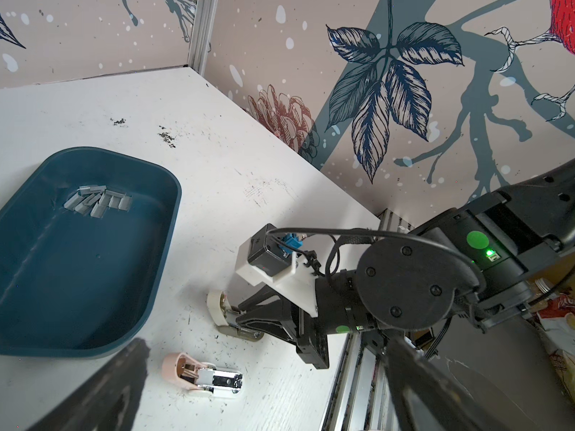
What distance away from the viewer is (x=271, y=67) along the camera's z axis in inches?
25.88

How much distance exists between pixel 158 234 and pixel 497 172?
69.4 cm

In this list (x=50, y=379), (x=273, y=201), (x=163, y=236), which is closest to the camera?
(x=50, y=379)

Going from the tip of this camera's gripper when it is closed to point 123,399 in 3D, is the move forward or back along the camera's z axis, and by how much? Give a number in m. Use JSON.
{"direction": "back", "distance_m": 0.018}

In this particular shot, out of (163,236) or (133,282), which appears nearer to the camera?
(133,282)

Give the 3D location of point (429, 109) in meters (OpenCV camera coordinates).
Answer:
(0.307, -0.217, 0.558)

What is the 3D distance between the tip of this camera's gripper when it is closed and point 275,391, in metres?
0.270

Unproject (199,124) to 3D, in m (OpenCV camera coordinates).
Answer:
(-0.213, -0.207, 0.565)

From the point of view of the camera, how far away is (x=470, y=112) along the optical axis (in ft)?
1.746

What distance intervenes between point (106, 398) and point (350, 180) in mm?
717

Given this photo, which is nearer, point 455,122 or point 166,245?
point 166,245

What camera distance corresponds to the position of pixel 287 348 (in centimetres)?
35.2

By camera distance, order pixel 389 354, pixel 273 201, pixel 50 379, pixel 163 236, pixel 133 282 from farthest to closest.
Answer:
pixel 273 201
pixel 163 236
pixel 133 282
pixel 50 379
pixel 389 354

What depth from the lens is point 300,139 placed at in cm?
73.0

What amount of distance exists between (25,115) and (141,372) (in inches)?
20.43

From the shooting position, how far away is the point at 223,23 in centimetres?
65.5

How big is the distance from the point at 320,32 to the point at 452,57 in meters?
0.277

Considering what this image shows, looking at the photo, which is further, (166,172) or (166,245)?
(166,172)

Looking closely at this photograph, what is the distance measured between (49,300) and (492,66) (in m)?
0.769

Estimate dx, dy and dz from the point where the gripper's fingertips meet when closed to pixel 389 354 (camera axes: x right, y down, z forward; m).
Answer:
(0.048, 0.001, 0.003)

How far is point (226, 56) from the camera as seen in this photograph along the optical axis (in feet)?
2.296

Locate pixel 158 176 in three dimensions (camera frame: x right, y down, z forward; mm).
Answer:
(-198, -56, 353)

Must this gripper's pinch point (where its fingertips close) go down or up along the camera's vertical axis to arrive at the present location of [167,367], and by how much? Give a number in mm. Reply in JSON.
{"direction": "down", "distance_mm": 90}

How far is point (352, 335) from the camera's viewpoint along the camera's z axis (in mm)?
419

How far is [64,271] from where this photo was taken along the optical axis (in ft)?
0.887

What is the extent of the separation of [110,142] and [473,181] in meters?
0.773

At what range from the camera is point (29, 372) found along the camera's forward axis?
0.215 meters
